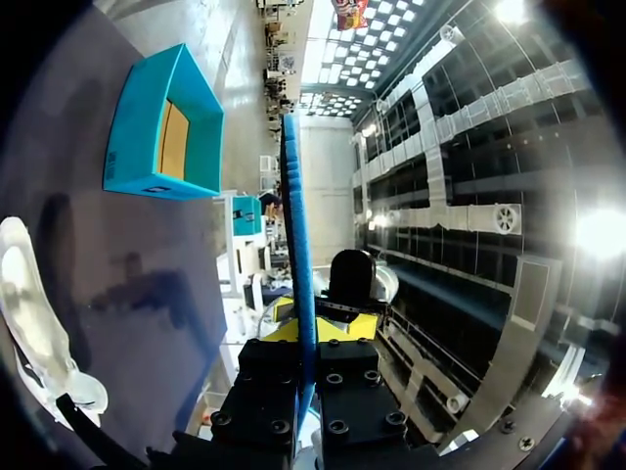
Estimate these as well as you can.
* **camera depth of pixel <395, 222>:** 6.663 metres
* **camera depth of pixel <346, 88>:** 7.028 metres
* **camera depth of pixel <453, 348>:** 3.554 metres
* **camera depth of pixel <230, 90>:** 3.100 metres
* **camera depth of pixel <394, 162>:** 6.342 metres
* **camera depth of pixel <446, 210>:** 4.472 metres
